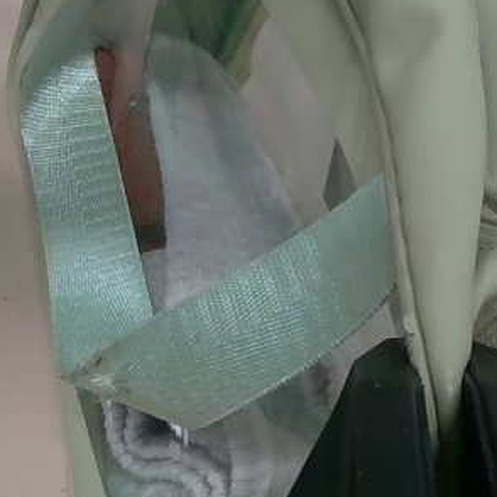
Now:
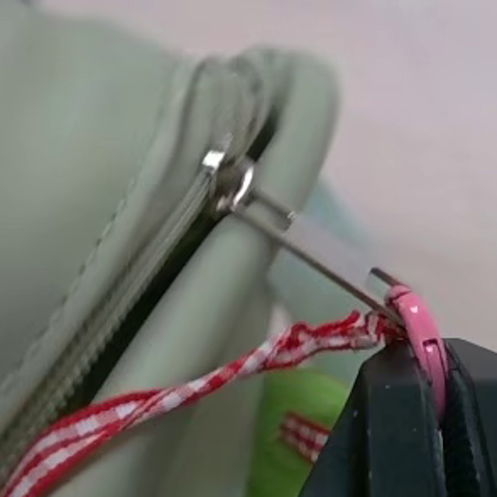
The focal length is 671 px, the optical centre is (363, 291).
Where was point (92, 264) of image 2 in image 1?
out of view
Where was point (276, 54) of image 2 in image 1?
out of view
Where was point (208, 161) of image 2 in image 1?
out of view
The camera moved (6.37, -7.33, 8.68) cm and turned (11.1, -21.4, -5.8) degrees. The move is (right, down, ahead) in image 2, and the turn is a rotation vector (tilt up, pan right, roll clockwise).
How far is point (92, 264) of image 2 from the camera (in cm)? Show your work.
Same point in image 1: out of view, so can't triangulate
Depth by eye ≈ 9.3 cm
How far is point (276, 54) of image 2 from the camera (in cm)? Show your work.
Same point in image 1: out of view, so can't triangulate
Depth by eye ≈ 13.3 cm
